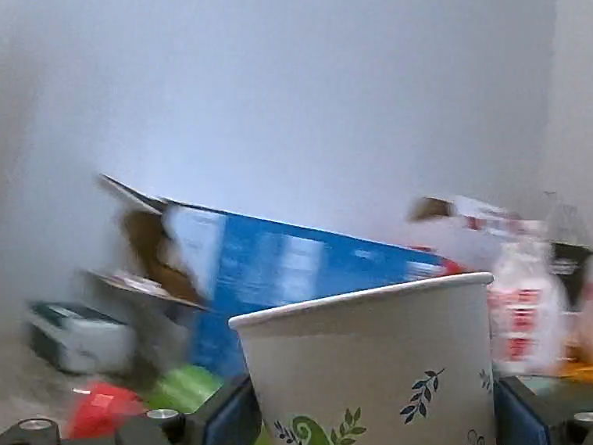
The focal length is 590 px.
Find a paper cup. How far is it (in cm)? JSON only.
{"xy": [372, 389], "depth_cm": 11.6}
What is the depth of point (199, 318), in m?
0.559
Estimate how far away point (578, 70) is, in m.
1.217
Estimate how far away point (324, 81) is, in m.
0.917
